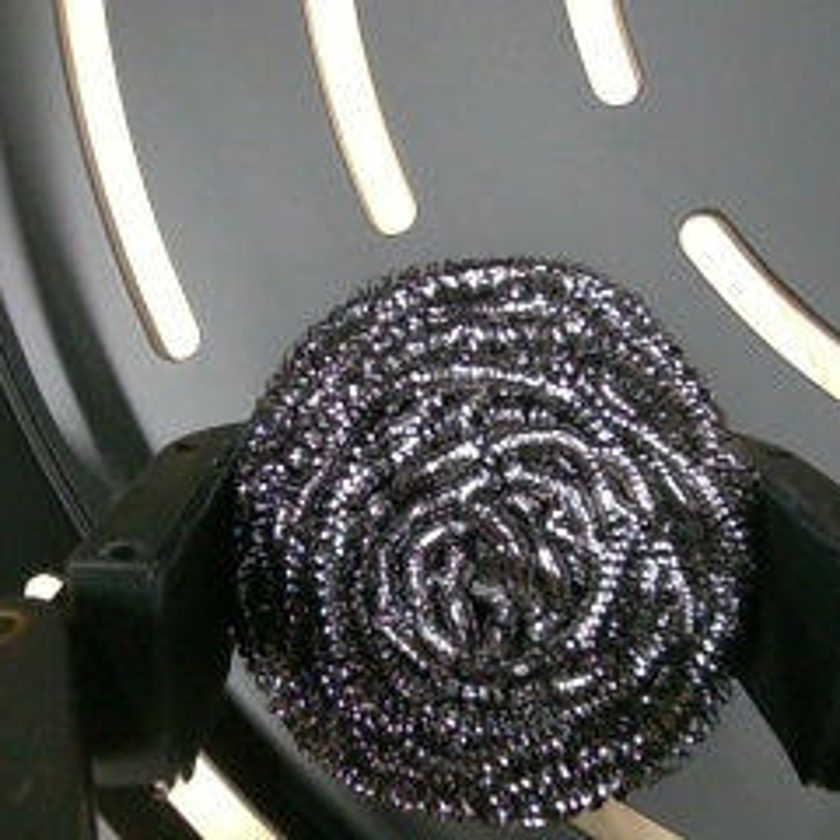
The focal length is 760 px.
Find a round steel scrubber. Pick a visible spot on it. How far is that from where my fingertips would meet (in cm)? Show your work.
Where the fingertips would meet: pixel (453, 478), depth: about 11.2 cm
Round steel scrubber: pixel (495, 474), depth: about 6.5 cm
Forward = object depth - fingertip depth = 6.5 - 11.2 = -4.7 cm
Right of the fingertips: about 0.0 cm
Down from the fingertips: about -0.4 cm
Total distance = sqrt(forward^2 + right^2 + down^2) = sqrt((-4.7)^2 + 0.0^2 + (-0.4)^2) = 4.7 cm
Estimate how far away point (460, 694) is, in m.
0.064
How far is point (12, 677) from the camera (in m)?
0.057
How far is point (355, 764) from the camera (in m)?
0.070
